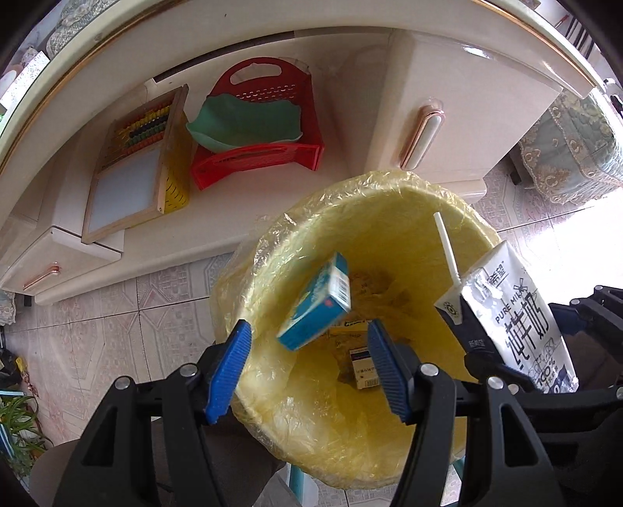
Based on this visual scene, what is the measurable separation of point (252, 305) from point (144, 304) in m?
0.459

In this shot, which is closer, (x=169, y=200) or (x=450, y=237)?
(x=450, y=237)

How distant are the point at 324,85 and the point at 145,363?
711 millimetres

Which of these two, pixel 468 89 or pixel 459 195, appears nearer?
pixel 468 89

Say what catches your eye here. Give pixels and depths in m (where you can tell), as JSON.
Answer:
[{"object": "green dish", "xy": [245, 121], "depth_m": 0.373}, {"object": "small blue box", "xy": [315, 308]}, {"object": "lace cover", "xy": [572, 144]}, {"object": "cream cabinet", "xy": [467, 117], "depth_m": 0.188}, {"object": "trash bin", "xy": [389, 207], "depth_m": 0.192}, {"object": "red basket", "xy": [309, 117], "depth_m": 0.343}]

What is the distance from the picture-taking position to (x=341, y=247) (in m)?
0.249

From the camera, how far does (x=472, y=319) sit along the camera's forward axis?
9.8cm

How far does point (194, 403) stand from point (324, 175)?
36.3cm

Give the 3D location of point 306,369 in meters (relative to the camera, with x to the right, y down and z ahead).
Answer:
(-0.002, 0.120, 0.252)

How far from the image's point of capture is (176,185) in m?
0.338

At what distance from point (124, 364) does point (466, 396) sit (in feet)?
2.208

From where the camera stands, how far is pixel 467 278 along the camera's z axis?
0.339ft

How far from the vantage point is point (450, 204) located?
16.7cm

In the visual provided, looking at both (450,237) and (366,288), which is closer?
(450,237)

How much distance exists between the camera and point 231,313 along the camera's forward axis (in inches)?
6.41

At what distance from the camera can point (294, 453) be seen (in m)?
0.138

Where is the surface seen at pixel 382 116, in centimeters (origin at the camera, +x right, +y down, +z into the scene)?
(7.3, -14.5, 19.8)

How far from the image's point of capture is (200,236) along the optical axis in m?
0.376
